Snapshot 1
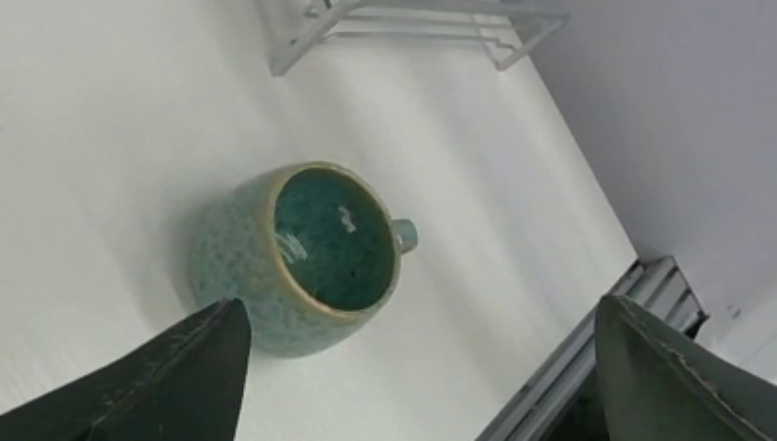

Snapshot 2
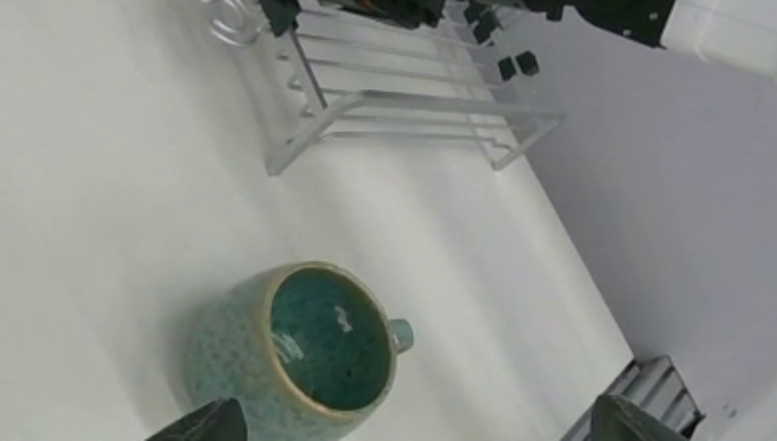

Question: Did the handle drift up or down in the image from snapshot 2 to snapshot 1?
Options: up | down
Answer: up

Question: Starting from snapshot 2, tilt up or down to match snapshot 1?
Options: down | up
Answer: down

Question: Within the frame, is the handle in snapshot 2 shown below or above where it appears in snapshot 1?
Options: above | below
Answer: below

